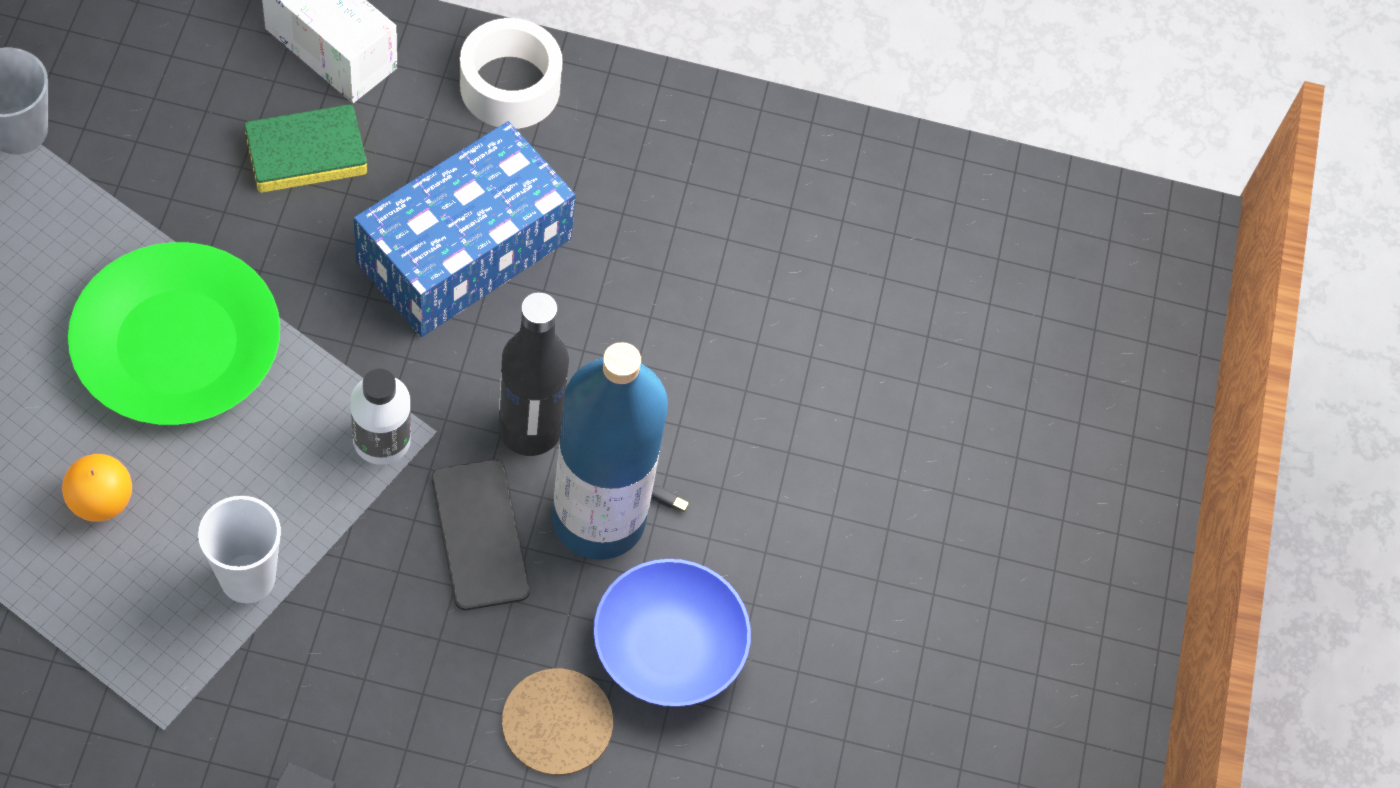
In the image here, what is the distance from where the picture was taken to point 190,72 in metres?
2.377

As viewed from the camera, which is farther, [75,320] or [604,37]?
[604,37]

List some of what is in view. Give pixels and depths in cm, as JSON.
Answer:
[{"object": "bowl", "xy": [672, 632], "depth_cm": 214.7}]

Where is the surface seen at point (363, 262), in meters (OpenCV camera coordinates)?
(-0.324, -0.127, 2.276)

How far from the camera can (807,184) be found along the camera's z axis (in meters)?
2.388

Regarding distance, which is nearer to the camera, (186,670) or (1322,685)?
(186,670)

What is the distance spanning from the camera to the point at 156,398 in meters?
2.196

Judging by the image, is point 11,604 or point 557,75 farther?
point 557,75

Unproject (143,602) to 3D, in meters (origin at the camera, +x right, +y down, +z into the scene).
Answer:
(-0.498, 0.186, 2.111)

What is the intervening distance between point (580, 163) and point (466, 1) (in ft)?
2.912

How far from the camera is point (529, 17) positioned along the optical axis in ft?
10.447

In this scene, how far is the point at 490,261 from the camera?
2240 millimetres

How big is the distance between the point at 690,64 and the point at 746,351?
1.112ft

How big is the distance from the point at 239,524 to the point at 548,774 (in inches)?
13.85

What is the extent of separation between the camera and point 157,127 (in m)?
2.344

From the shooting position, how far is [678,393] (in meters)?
2.264

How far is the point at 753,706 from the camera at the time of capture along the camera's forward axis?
6.975ft

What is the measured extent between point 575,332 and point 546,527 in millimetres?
209
